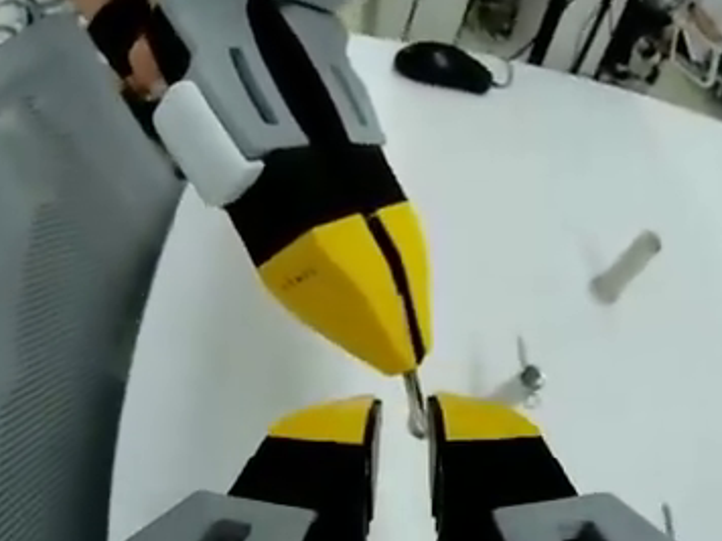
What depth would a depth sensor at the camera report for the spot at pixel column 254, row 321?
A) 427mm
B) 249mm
B
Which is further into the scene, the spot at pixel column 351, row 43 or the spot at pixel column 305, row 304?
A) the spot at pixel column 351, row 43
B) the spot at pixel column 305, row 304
A
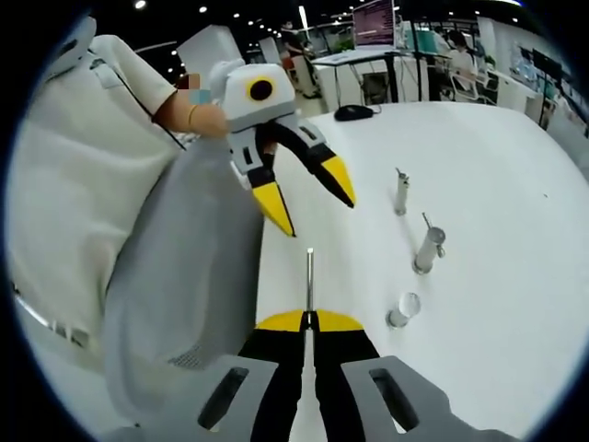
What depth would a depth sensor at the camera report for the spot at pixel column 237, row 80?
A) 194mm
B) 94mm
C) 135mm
C
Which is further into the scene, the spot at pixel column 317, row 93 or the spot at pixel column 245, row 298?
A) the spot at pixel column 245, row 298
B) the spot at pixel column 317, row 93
B
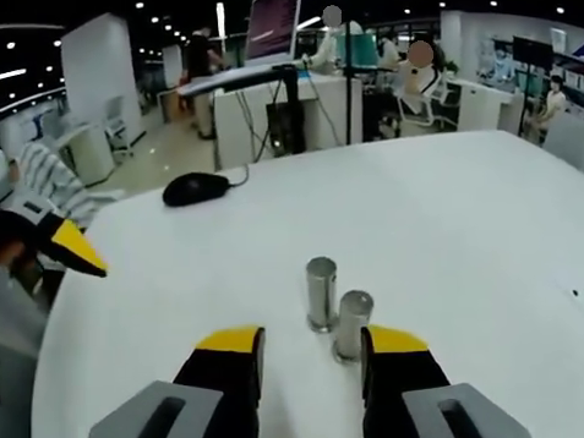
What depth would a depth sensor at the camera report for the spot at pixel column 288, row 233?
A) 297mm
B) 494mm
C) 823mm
A
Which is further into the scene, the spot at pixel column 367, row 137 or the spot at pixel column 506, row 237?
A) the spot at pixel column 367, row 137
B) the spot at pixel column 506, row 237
A
